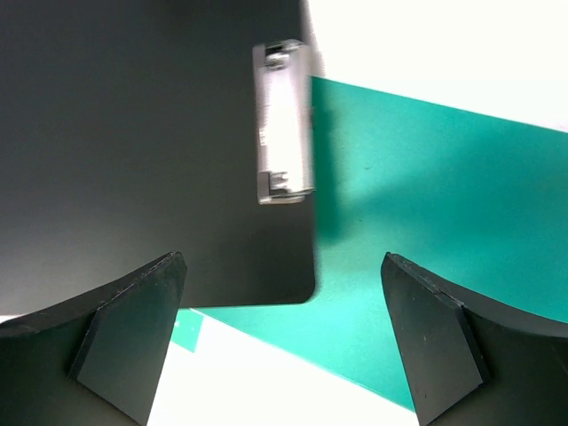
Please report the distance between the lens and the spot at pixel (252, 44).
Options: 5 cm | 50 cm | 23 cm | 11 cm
23 cm
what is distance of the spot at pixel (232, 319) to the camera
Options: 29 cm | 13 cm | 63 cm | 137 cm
29 cm
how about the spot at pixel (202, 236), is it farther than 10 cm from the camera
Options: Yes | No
Yes
